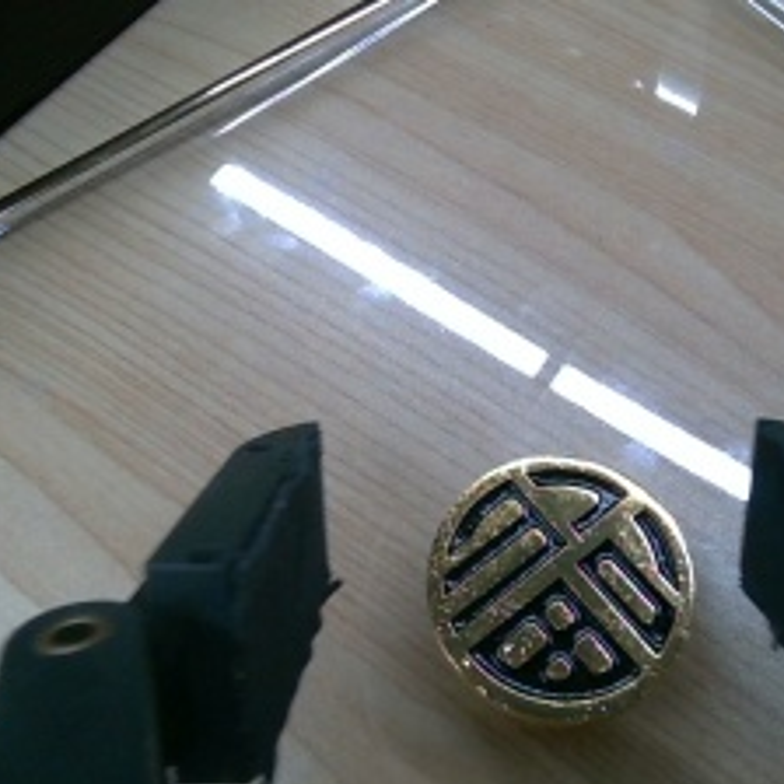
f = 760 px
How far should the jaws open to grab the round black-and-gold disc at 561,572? 3.8 cm.
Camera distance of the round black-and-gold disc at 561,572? 11.4 cm.
